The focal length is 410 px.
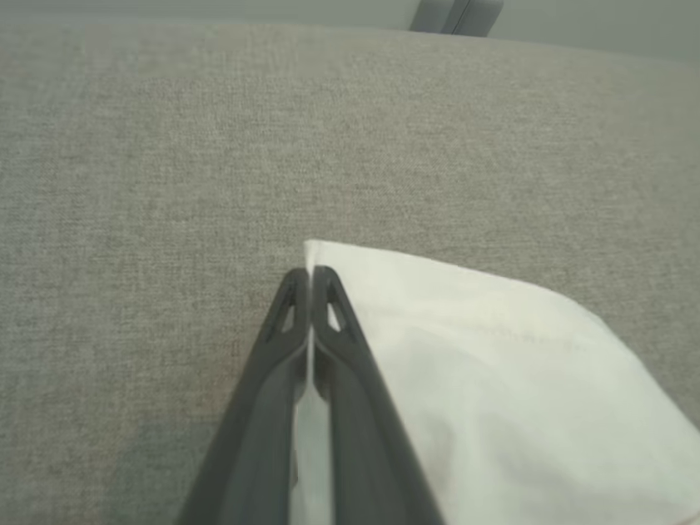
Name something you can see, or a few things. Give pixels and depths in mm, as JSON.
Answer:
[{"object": "grey post", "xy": [460, 4], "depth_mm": 494}]

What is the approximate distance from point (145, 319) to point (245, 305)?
0.031m

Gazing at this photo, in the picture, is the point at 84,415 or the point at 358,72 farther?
the point at 358,72

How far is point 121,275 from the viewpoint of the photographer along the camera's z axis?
0.396 ft

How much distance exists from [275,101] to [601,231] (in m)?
0.153

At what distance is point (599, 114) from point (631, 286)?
0.111 m

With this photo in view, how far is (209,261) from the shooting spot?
13.1 cm

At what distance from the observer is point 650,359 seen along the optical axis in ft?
0.532

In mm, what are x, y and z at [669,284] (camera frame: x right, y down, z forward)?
(133, 9, 183)

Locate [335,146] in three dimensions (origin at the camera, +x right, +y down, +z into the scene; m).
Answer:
(-0.006, -0.050, 0.172)

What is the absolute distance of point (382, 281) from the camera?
0.147 metres

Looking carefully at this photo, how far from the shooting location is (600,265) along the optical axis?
0.583 feet

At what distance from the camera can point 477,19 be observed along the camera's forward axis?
515 mm

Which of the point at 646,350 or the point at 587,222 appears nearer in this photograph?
the point at 646,350

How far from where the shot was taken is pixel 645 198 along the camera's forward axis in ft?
0.683

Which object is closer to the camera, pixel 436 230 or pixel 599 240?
pixel 436 230

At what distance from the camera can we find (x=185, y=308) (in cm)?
12.2

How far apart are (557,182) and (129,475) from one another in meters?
0.203
